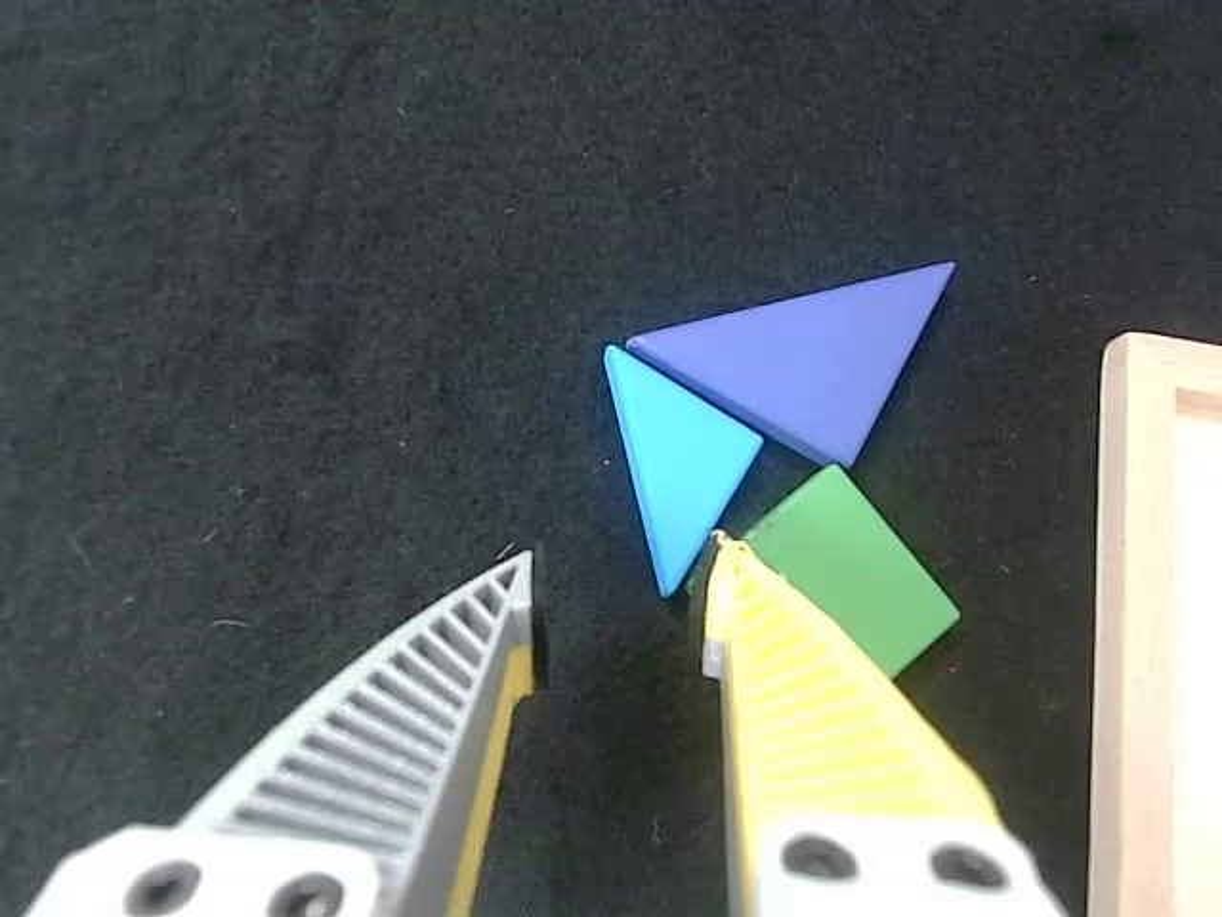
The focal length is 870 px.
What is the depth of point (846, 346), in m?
0.16
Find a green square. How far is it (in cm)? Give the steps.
Pixel: (854, 566)
Endpoints: (786, 499), (921, 652)
Size in the image = √((921 - 786)² + (652 - 499)²) = 204 px
Actual size ≈ 3.5 cm
Depth = focal length · actual size / size in the image = 870 · 3.5 / 204 = 14.9 cm
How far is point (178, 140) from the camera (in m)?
0.17
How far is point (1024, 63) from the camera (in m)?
0.19
